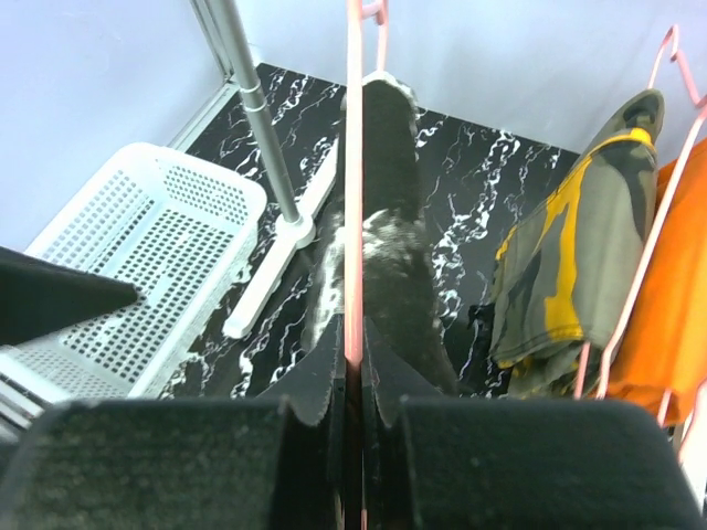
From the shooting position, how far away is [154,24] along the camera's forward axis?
2.345ft

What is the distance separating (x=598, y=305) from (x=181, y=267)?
55.9 centimetres

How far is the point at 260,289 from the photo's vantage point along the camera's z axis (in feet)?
1.993

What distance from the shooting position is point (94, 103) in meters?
0.677

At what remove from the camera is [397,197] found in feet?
0.703

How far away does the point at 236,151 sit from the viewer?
75.9 centimetres

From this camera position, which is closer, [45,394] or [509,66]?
[45,394]

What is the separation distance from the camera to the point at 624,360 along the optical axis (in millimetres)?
327

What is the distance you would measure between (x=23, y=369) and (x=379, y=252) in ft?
1.709

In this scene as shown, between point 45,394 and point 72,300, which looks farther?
point 45,394

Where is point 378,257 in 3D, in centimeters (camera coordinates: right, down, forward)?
(0.9, -0.5, 19.4)

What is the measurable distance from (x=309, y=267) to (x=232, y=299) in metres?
0.121

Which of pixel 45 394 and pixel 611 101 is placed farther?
pixel 611 101

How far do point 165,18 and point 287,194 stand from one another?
43.3cm

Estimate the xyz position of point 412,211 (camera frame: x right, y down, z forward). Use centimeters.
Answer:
(2.7, -2.9, 21.5)

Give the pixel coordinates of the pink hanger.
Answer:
(354, 166)

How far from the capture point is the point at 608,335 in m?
0.307

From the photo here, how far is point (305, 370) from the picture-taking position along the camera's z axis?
0.095m
